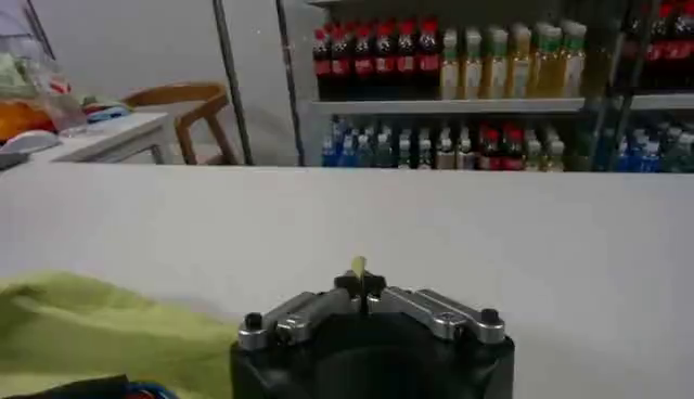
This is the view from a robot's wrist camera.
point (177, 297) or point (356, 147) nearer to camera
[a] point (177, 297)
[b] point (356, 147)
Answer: a
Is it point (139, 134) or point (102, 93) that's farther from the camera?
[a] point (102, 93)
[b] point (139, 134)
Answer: a
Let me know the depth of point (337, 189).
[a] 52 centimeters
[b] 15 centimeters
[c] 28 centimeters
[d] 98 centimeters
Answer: a
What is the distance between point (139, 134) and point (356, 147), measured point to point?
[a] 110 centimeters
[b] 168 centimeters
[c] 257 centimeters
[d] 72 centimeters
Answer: d
